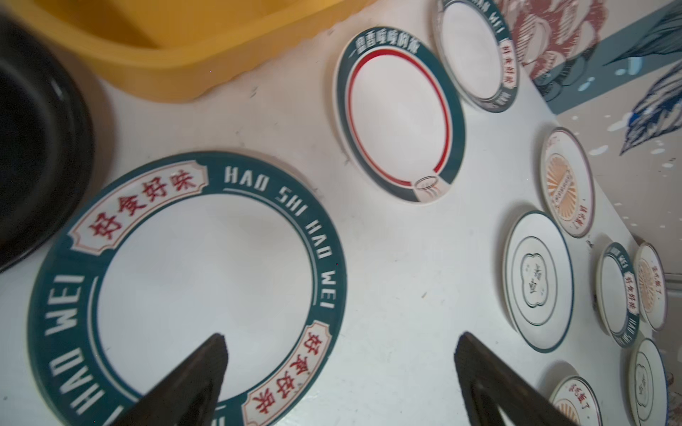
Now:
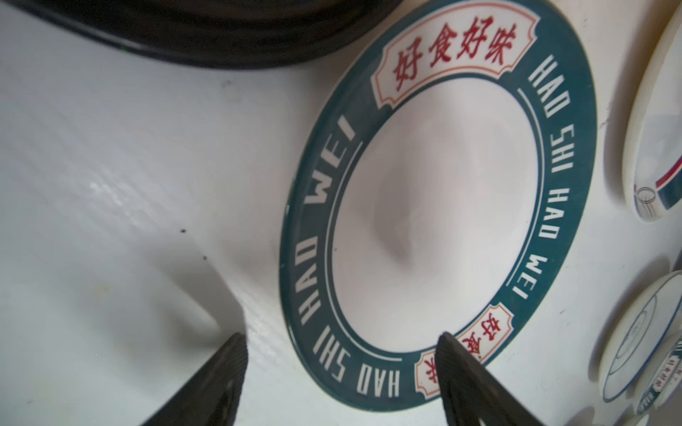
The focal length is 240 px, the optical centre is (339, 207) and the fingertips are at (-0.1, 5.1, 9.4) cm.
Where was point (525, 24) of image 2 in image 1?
[188, 166]
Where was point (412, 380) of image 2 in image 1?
[240, 420]
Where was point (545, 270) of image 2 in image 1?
[337, 279]
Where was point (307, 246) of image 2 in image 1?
[67, 358]
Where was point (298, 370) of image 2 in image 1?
out of view
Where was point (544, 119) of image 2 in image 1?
[261, 192]
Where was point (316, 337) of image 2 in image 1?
[104, 420]
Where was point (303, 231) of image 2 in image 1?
[55, 351]
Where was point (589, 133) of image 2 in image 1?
[299, 186]
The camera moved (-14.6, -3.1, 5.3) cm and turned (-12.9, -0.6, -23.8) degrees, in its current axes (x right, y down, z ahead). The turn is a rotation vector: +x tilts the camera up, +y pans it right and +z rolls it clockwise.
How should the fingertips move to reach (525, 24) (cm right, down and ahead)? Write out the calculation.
Match in image 1: (188, 166)
Lens distortion: small
With the camera's turn undone = (188, 166) rotated by (12.9, 0.6, 23.8) degrees = (221, 45)
Shift in x = 221 - 525 = -304 px
Pixels from centre = 221 - 339 = -118 px
Depth = (focal length * move right - pixels from centre * move ahead) / shift = (240 * (-14.6) - (-118) * 5.3) / (-304) = (-3504 - (-625.4)) / (-304) = -2878.6 / (-304) = 9.5 cm
Right of the camera ≈ 7.3 cm
Down from the camera ≈ -6.8 cm
Offset = (right, down, depth) - fingertips = (7.3, -6.8, 9.5) - (-0.1, 5.1, 9.4) = (7.4, -11.9, 0.1) cm
Between the fingers? no
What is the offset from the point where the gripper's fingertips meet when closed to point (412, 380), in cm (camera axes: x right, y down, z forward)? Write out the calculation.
Match in image 1: (240, 420)
Lens distortion: small
With the camera's turn undone = (240, 420) rotated by (12.9, 0.6, 23.8) degrees = (199, 292)
Shift in x = 199 - 412 = -213 px
Pixels from centre = 199 - 339 = -140 px
Depth = (focal length * move right - pixels from centre * move ahead) / shift = (240 * (-14.6) - (-140) * 5.3) / (-213) = (-3504 - (-742)) / (-213) = -2762 / (-213) = 13.0 cm
Right of the camera ≈ 4.0 cm
Down from the camera ≈ 8.8 cm
Offset = (right, down, depth) - fingertips = (4.0, 8.8, 13.0) - (-0.1, 5.1, 9.4) = (4.1, 3.7, 3.6) cm
Between the fingers? no
